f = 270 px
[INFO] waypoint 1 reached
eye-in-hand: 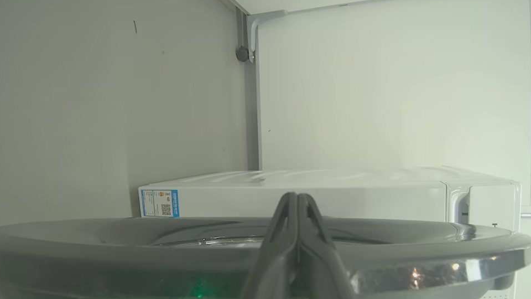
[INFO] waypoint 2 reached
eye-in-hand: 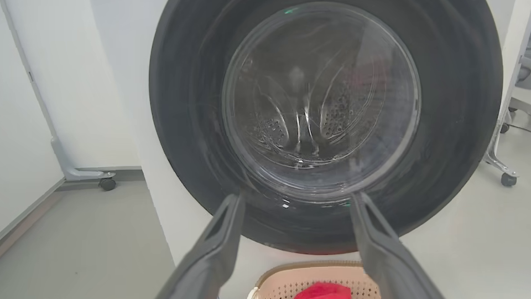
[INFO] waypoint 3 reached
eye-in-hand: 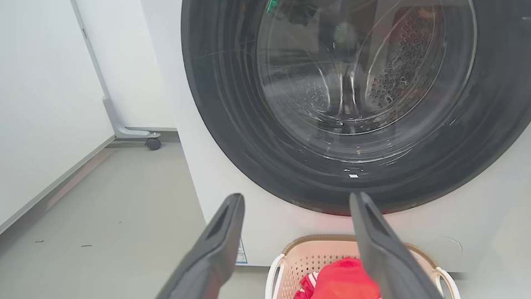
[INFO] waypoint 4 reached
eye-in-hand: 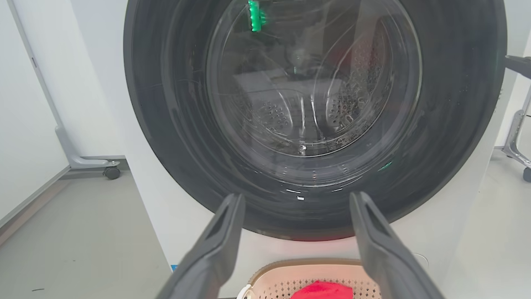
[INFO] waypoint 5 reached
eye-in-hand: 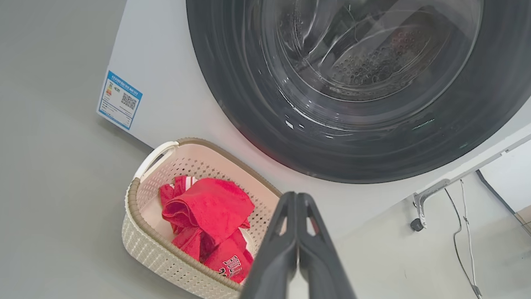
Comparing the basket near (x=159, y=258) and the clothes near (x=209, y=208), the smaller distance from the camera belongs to the basket.
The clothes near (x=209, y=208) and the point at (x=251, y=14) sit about 29.8 cm from each other.
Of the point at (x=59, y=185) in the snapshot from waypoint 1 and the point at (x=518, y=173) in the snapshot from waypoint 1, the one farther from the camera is the point at (x=518, y=173) in the snapshot from waypoint 1.
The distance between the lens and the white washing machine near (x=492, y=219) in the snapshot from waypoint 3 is 43.3 cm.
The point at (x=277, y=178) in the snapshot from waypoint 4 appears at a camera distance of 44.1 cm.
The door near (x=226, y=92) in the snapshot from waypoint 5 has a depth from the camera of 42.1 cm.
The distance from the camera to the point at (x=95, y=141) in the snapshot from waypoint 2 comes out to 107.1 cm.
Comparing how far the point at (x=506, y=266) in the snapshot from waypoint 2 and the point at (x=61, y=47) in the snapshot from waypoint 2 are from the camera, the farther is the point at (x=61, y=47) in the snapshot from waypoint 2.
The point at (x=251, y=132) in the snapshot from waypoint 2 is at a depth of 47.4 cm.
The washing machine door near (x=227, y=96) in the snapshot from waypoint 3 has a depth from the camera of 39.8 cm.
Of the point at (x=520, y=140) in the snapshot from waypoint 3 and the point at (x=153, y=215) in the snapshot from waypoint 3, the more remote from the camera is the point at (x=153, y=215) in the snapshot from waypoint 3.
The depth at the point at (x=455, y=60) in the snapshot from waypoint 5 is 35.5 cm.
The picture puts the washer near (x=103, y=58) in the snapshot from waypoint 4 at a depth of 37.4 cm.
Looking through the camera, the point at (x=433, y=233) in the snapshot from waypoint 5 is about 123.6 cm away.
